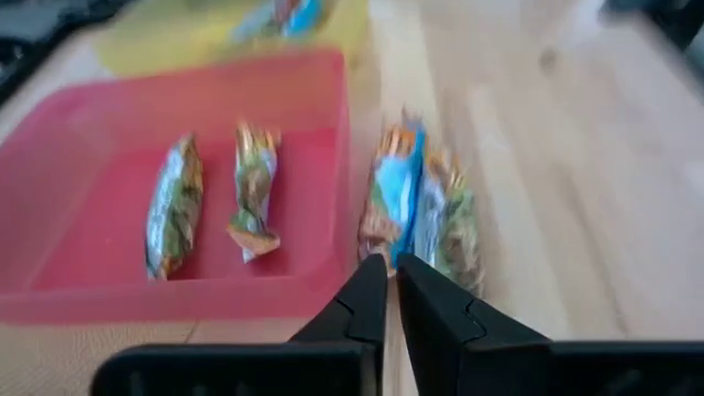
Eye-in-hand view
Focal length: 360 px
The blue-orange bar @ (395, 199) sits 8.8 in from the camera.
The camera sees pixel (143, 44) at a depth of 15.5 in.
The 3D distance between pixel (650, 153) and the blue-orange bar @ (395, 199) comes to 6.9 in.
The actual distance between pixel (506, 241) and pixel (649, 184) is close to 3.9 in.
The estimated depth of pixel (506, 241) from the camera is 8.6 in.
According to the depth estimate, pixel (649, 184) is 8.8 in from the camera.
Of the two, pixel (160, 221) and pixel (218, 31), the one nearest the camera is pixel (160, 221).
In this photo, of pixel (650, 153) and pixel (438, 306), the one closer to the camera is pixel (438, 306).
